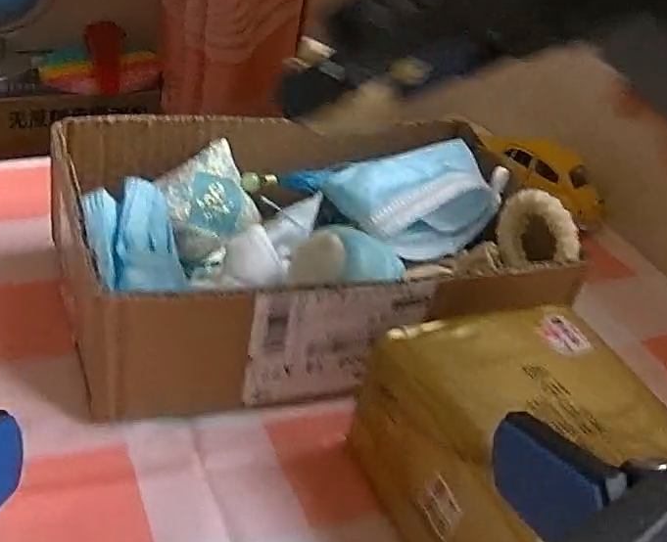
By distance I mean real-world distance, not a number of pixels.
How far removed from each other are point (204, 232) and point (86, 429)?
0.381 ft

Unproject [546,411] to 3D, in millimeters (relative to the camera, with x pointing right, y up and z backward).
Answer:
(73, -48, -238)

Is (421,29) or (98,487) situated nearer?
(421,29)

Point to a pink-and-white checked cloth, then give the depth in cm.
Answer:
(111, 528), 23.8 cm

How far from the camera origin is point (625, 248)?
0.483m

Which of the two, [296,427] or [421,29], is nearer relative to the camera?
[421,29]

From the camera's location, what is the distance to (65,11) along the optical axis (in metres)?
1.122

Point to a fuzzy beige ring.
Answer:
(537, 230)

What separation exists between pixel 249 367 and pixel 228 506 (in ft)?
0.179

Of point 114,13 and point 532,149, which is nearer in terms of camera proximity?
point 532,149

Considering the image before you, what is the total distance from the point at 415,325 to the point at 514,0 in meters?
0.138

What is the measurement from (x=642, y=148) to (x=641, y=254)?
7.3 centimetres

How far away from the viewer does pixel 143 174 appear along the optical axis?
0.357 m

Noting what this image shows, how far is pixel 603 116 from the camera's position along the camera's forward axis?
50.1 cm

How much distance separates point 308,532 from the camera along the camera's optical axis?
0.254 m

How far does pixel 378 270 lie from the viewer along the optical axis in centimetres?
29.7

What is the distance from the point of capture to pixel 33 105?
95.9cm

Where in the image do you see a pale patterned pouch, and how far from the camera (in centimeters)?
(209, 196), 34.8 centimeters

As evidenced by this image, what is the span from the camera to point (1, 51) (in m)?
1.010

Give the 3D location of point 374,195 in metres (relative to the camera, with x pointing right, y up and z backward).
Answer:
(0.019, 0.035, -0.339)
